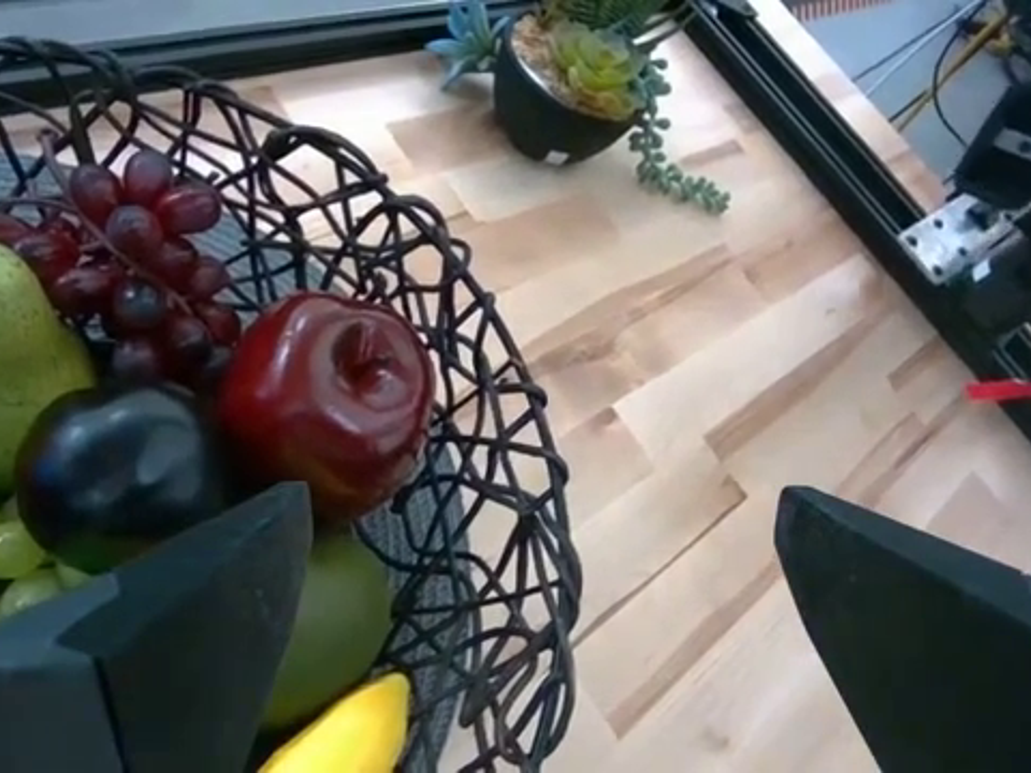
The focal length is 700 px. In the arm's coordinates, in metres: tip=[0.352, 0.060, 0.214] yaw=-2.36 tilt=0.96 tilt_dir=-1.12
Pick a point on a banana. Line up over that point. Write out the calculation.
Banana: at (353, 739)
Spot straight below the gripper: (334, 657)
Offset right in the image ≈ 0.007 m
Offset up in the image ≈ -0.023 m
Image right, in the arm's axes = (cos(yaw), sin(yaw)) = (cos(-2.36), sin(-2.36)) = (-0.710, -0.704)
Image up, in the arm's axes = (-sin(yaw), cos(yaw)) = (0.704, -0.710)
Move = offset right × image right + offset up × image up = 0.007 × (-0.710, -0.704) + (-0.023) × (0.704, -0.710) = (-0.021, 0.011) m
New position = tip + move = (0.352, 0.060) + (-0.021, 0.011) = (0.331, 0.071) m
Distance to move = √((-0.021)² + 0.011²) = 0.024 m
Lined up before the move (within 0.02 m)? 0.024 ≥ 0.02, so no
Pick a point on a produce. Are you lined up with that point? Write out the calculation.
Produce: at (329, 383)
Spot straight below the gripper: (334, 657)
Offset right in the image ≈ -0.019 m
Offset up in the image ≈ 0.073 m
Image right, in the arm's axes = (cos(yaw), sin(yaw)) = (cos(-2.36), sin(-2.36)) = (-0.710, -0.704)
Image up, in the arm's axes = (-sin(yaw), cos(yaw)) = (0.704, -0.710)
Move = offset right × image right + offset up × image up = -0.019 × (-0.710, -0.704) + 0.073 × (0.704, -0.710) = (0.065, -0.038) m
New position = tip + move = (0.352, 0.060) + (0.065, -0.038) = (0.417, 0.022) m
Distance to move = √(0.065² + (-0.038)²) = 0.075 m
Lined up (within 0.02 m)? 0.075 ≥ 0.02, so no
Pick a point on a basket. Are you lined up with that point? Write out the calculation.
Basket: at (501, 494)
Spot straight below the gripper: (334, 657)
Offset right in the image ≈ 0.049 m
Offset up in the image ≈ 0.055 m
Image right, in the arm's axes = (cos(yaw), sin(yaw)) = (cos(-2.36), sin(-2.36)) = (-0.710, -0.704)
Image up, in the arm's axes = (-sin(yaw), cos(yaw)) = (0.704, -0.710)
Move = offset right × image right + offset up × image up = 0.049 × (-0.710, -0.704) + 0.055 × (0.704, -0.710) = (0.004, -0.074) m
New position = tip + move = (0.352, 0.060) + (0.004, -0.074) = (0.356, -0.014) m
Distance to move = √(0.004² + (-0.074)²) = 0.074 m
Lined up (within 0.02 m)? 0.074 ≥ 0.02, so no
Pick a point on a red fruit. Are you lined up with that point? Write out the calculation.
Red fruit: at (190, 205)
Spot straight below the gripper: (334, 657)
Offset right in the image ≈ -0.073 m
Offset up in the image ≈ 0.141 m
Image right, in the arm's axes = (cos(yaw), sin(yaw)) = (cos(-2.36), sin(-2.36)) = (-0.710, -0.704)
Image up, in the arm's axes = (-sin(yaw), cos(yaw)) = (0.704, -0.710)
Move = offset right × image right + offset up × image up = -0.073 × (-0.710, -0.704) + 0.141 × (0.704, -0.710) = (0.151, -0.049) m
New position = tip + move = (0.352, 0.060) + (0.151, -0.049) = (0.503, 0.011) m
Distance to move = √(0.151² + (-0.049)²) = 0.159 m
Lined up (within 0.02 m)? 0.159 ≥ 0.02, so no
